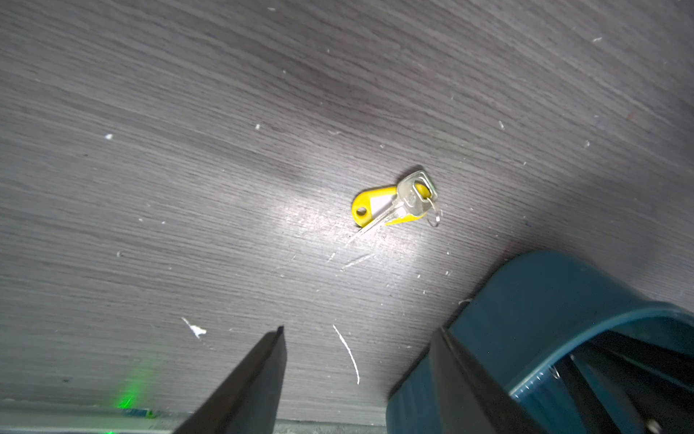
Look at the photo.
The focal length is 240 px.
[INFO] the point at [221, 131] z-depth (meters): 0.120
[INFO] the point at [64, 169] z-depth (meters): 0.121
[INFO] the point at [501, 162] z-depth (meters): 0.143
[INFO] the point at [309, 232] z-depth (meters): 0.151
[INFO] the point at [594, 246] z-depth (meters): 0.183
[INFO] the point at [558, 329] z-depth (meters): 0.125
